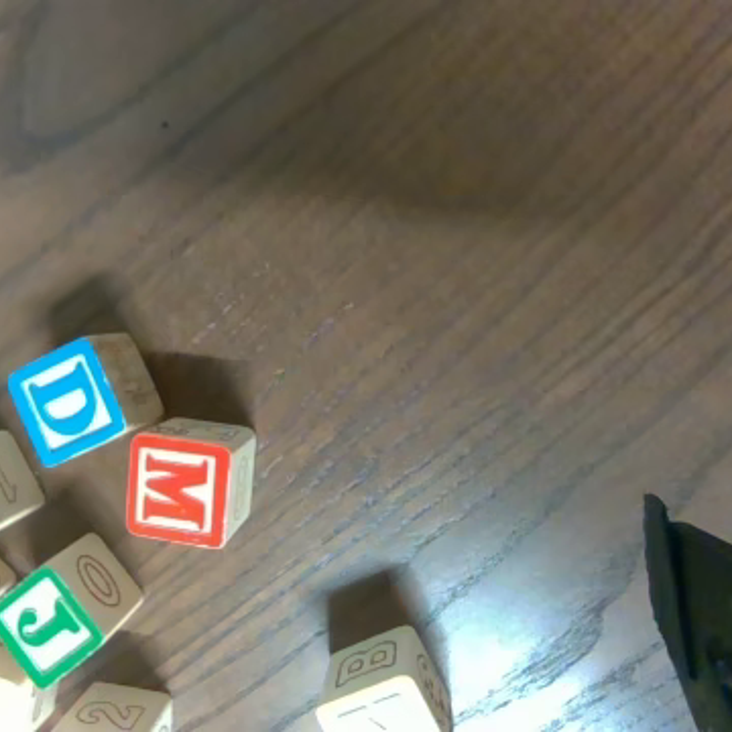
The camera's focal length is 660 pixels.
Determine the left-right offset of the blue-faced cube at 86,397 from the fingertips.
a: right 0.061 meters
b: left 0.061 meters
b
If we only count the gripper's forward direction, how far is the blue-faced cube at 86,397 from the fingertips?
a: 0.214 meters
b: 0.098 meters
b
